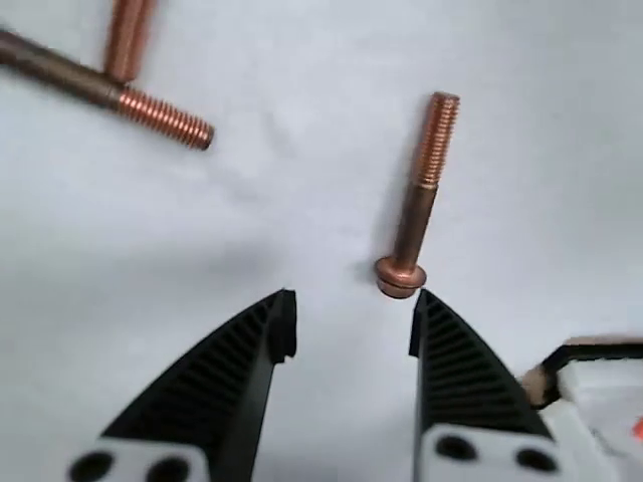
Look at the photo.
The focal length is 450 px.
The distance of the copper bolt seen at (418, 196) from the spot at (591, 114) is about 2.8 in.
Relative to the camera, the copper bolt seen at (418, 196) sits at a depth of 6.3 in.
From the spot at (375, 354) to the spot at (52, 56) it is 6.6 in.
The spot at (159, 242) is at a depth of 6.4 in.
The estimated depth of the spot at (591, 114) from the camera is 6.5 in.
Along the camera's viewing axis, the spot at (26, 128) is 5.4 in out.
